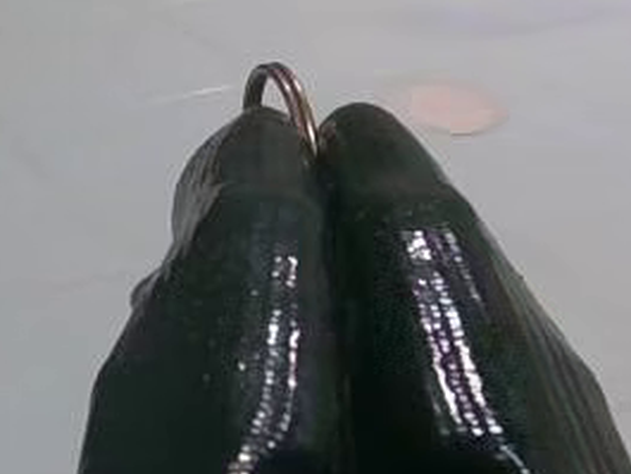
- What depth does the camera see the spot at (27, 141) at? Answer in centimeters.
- Approx. 38.6 cm.
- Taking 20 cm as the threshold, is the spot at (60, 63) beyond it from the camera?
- Yes.
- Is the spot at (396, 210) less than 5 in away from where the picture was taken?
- Yes.
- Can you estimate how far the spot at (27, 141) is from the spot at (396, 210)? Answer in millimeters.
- Approx. 338 mm.
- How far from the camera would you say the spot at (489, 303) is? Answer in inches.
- Approx. 2.7 in.
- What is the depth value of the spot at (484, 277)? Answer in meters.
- Approx. 0.070 m.
